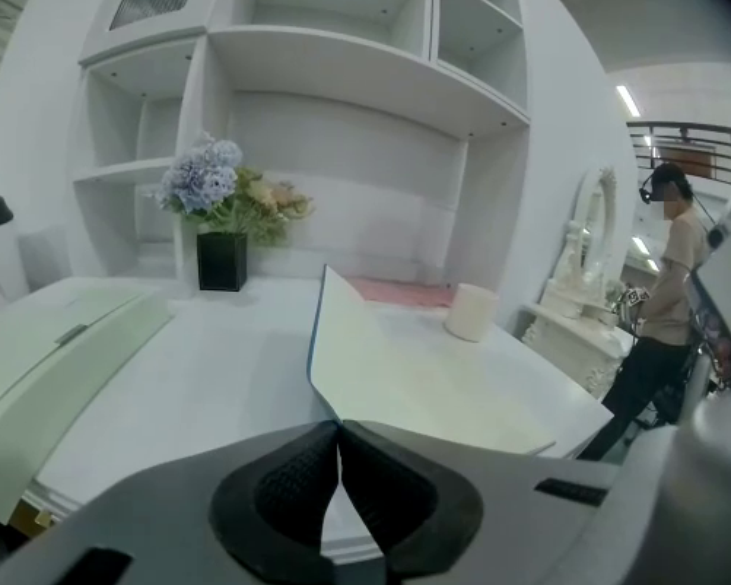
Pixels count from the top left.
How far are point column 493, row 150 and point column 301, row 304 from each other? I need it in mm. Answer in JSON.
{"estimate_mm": 652}

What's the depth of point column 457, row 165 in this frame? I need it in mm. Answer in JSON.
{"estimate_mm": 650}

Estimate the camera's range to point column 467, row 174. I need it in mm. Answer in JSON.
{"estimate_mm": 639}

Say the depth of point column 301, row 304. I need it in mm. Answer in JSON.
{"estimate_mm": 422}

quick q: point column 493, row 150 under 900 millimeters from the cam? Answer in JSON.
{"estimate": true}

